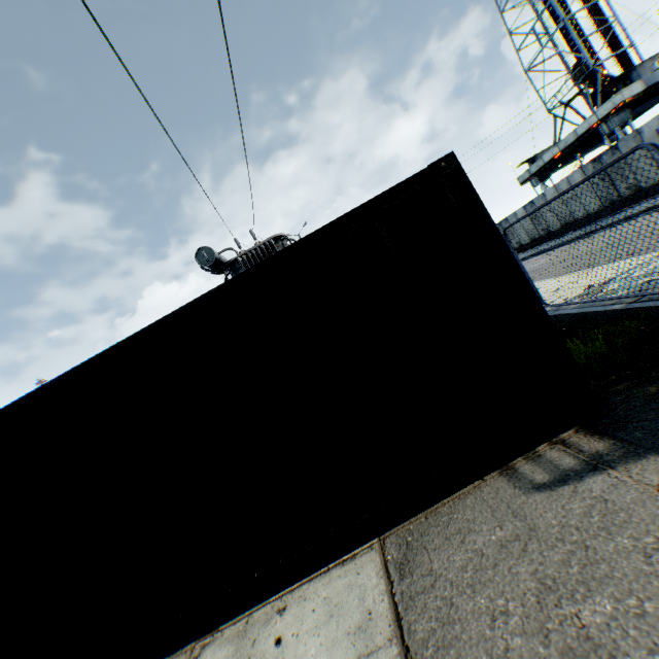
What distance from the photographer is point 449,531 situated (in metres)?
2.86

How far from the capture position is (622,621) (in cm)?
167

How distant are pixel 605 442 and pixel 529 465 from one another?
0.65 metres

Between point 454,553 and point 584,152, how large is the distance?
150 ft

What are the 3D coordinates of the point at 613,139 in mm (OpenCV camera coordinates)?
(29918, -20036, 34750)

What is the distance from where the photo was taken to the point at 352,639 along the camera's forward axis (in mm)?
2383

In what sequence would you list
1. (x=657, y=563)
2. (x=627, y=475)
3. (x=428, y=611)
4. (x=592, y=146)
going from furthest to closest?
(x=592, y=146) > (x=627, y=475) > (x=428, y=611) > (x=657, y=563)

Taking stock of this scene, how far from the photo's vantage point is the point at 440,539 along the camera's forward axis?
2842 millimetres

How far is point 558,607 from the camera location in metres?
1.88

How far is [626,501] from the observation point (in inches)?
89.0

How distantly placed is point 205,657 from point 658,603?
3.49m

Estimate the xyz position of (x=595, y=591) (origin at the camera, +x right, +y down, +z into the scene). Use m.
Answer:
(1.50, 1.48, 1.86)

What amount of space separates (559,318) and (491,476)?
5.32m

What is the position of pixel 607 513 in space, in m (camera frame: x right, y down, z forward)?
(1.90, 1.26, 2.26)

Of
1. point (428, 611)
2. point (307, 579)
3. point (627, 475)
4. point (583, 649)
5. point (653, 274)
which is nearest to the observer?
point (583, 649)

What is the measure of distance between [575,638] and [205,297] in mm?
3624

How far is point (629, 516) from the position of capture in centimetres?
216

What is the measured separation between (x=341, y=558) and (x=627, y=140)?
927 inches

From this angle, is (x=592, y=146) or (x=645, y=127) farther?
(x=592, y=146)

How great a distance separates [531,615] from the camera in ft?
6.29

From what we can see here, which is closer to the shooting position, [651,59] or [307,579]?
[307,579]

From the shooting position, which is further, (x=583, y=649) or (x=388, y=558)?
(x=388, y=558)

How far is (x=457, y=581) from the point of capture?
238 centimetres
